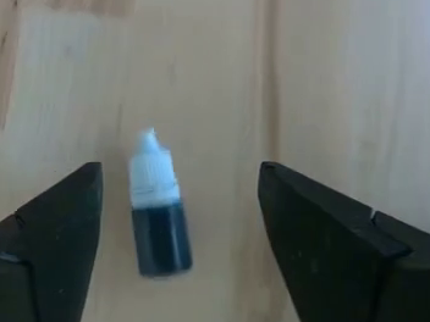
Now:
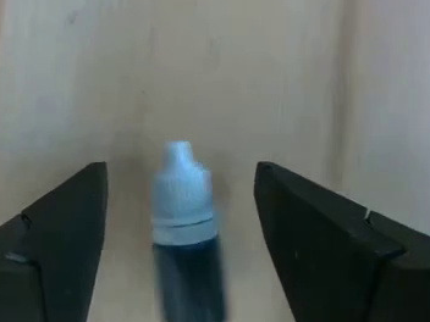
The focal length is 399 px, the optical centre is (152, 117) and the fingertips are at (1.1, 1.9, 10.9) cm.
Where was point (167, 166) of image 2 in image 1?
[140, 150]
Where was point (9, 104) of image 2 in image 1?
[19, 114]
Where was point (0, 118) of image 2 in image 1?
[12, 125]
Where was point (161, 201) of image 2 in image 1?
[135, 176]
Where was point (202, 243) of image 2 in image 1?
[169, 207]
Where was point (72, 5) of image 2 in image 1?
[68, 41]
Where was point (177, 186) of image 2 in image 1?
[148, 164]
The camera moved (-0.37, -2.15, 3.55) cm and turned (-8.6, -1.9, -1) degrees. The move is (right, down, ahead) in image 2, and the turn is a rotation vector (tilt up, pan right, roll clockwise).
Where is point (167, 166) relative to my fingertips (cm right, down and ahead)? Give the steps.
In image 1: (140, 150)
Lens distortion: small
Corrected for the turn = (140, 150) rotated by (8.6, 1.9, 1) degrees = (153, 90)
Shift in y = 90 − 166 = -76 px
Pixels from centre = 90 − 117 = -27 px
Depth = (focal length × move down − pixels from centre × move ahead) / shift = (399 × (-2.15) − (-27) × 3.55) / (-76) = (-857.85 − (-95.85)) / (-76) = -762 / (-76) = 10.0 cm
Right of the camera = (x − centre x) × depth / focal length = (167 − 152) × 10.0 / 399 = 0.4 cm
Down from the camera = (y − centre y) × depth / focal length = (166 − 117) × 10.0 / 399 = 1.2 cm
Offset = (right, down, depth) − fingertips = (0.4, 1.2, 10.0) − (1.1, 1.9, 10.9) = (-0.7, -0.7, -0.9) cm
Is that point where the fingertips would close? yes
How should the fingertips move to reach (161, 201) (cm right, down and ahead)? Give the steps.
In image 1: (135, 176)
Lens distortion: small
Corrected for the turn = (135, 176) rotated by (8.6, 1.9, 1) degrees = (148, 115)
Shift in y = 115 − 201 = -86 px
Pixels from centre = 115 − 117 = -2 px
Depth = (focal length × move down − pixels from centre × move ahead) / shift = (399 × (-2.15) − (-2) × 3.55) / (-86) = (-857.85 − (-7.1)) / (-86) = -850.75 / (-86) = 9.9 cm
Right of the camera = (x − centre x) × depth / focal length = (161 − 152) × 9.9 / 399 = 0.2 cm
Down from the camera = (y − centre y) × depth / focal length = (201 − 117) × 9.9 / 399 = 2.1 cm
Offset = (right, down, depth) − fingertips = (0.2, 2.1, 9.9) − (1.1, 1.9, 10.9) = (-0.9, 0.2, -1.0) cm
Is that point where the fingertips would close? yes
